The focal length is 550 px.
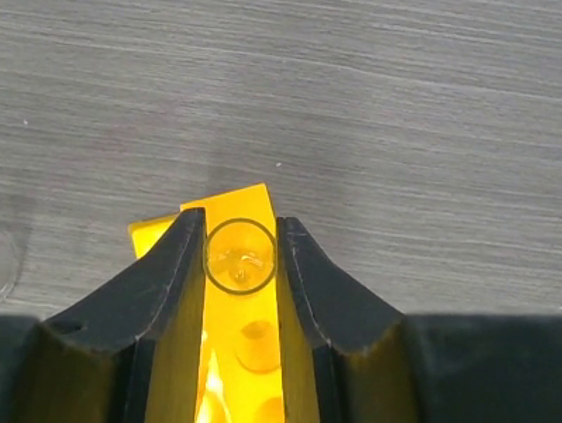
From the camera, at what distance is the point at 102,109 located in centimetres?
32.4

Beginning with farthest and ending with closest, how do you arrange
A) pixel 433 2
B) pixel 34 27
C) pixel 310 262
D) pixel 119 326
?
pixel 433 2
pixel 34 27
pixel 310 262
pixel 119 326

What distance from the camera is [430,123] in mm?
341

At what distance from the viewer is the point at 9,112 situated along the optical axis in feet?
1.045

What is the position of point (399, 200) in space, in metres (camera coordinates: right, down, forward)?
(0.071, -0.007, 0.336)

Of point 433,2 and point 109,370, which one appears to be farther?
point 433,2

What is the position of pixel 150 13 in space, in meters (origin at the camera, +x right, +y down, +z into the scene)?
(-0.081, -0.123, 0.330)

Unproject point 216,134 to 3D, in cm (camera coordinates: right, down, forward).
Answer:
(-3.9, -4.6, 32.9)

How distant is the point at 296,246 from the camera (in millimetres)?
121

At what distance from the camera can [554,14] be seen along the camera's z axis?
1.160ft

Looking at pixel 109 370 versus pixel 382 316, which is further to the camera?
pixel 382 316

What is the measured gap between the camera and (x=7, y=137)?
0.317m

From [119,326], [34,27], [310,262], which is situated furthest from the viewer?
[34,27]

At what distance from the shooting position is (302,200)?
0.331 m

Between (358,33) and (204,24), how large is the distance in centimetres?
9.6

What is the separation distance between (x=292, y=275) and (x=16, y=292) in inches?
10.30

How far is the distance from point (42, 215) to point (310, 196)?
0.158m

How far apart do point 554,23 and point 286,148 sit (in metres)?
0.192

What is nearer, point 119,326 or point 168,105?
point 119,326

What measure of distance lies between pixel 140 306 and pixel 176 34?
278 mm

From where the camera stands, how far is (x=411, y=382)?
0.136 feet

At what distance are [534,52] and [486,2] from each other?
0.145 ft

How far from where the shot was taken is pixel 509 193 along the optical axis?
0.342 m
